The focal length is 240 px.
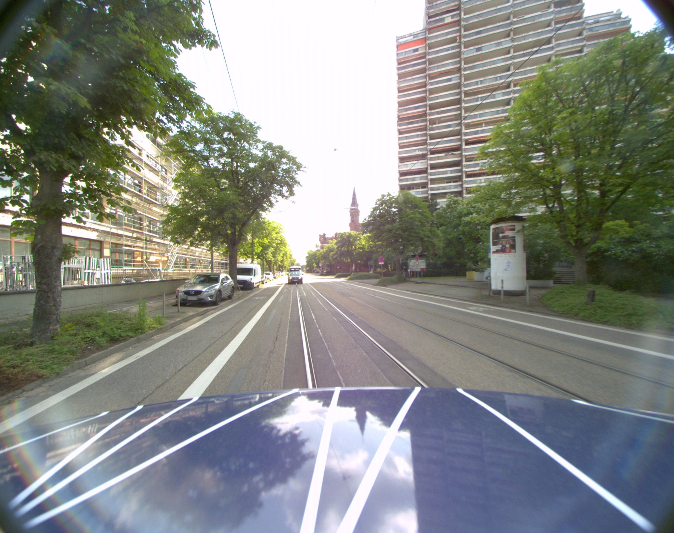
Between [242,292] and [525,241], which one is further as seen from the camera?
[242,292]

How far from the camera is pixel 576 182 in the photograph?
31.0 feet

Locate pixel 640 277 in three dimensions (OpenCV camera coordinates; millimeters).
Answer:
(13972, 359, 10931)

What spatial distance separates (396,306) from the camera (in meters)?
10.4

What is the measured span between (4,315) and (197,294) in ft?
17.2

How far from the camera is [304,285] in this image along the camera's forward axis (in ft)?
84.9

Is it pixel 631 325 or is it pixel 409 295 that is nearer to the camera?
pixel 631 325

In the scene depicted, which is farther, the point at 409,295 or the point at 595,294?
the point at 409,295

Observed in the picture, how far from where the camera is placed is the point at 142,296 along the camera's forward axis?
13.7 meters

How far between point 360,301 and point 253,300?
682 centimetres

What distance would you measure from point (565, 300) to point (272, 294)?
16360 millimetres

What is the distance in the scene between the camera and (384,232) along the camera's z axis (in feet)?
90.7

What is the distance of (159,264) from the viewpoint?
1117 inches

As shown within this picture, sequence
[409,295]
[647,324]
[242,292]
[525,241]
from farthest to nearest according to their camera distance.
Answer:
[242,292]
[409,295]
[525,241]
[647,324]

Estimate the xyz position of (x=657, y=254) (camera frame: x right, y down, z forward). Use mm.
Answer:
(14001, -633, 10385)

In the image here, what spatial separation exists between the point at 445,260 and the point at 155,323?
34.3 metres

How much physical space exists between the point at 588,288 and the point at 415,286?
36.6ft

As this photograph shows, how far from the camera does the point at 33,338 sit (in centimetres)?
437

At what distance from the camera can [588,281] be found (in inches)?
390

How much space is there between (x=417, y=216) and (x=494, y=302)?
46.2ft

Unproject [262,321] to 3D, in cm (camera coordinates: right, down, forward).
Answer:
(-262, 179, 815)

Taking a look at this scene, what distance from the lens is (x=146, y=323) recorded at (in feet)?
21.0

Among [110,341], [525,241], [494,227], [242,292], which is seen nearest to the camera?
[110,341]
